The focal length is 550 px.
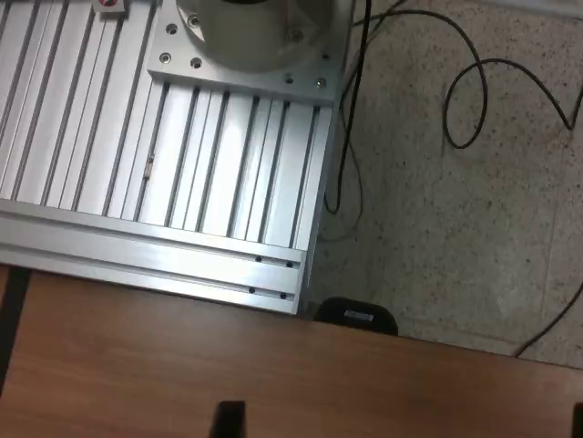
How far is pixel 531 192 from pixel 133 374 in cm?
102.1

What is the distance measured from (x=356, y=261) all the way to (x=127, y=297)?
0.759 meters

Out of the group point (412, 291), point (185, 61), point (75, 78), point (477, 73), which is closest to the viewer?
point (185, 61)

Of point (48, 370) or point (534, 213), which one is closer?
point (48, 370)

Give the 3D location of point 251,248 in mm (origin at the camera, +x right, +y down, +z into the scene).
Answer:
(-36, 26, 510)

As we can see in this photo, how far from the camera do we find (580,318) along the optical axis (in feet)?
3.985

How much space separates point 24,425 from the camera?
1.817ft

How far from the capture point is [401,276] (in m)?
1.248

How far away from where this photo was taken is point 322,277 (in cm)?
126.1

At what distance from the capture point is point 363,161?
1.300m

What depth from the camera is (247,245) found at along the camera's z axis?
51.1 centimetres

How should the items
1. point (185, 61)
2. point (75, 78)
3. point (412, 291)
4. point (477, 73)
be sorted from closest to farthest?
point (185, 61) → point (75, 78) → point (412, 291) → point (477, 73)

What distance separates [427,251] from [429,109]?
0.337m

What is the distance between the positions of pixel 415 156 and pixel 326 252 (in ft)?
1.006

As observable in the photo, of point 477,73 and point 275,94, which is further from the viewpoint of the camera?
point 477,73

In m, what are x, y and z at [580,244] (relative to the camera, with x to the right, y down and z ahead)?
(0.639, 0.051, 1.241)

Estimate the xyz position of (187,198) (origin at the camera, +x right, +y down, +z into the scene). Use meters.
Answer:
(-0.098, -0.021, 0.529)

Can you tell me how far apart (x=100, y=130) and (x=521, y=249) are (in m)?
0.999

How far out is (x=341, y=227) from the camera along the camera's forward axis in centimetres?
127.6

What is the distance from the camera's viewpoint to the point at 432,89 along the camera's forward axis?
1.329 meters

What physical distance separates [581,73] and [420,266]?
0.596 metres

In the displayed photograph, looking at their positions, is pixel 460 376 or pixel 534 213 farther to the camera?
pixel 534 213

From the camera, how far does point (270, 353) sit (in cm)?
55.9
